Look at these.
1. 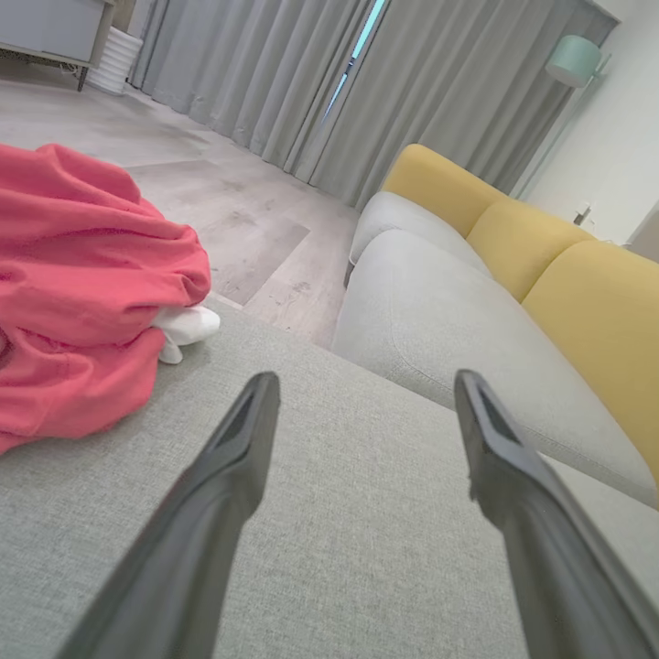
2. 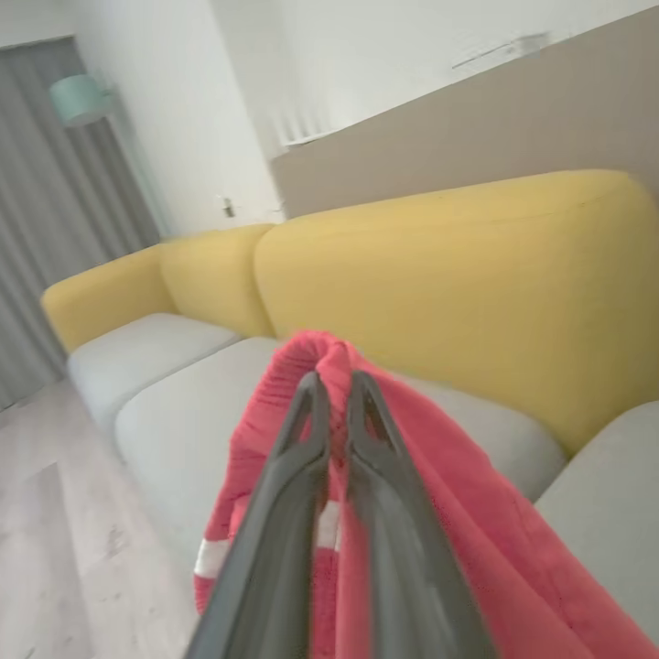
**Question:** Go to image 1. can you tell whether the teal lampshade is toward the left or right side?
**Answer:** Right.

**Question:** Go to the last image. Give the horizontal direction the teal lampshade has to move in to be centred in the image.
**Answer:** Right.

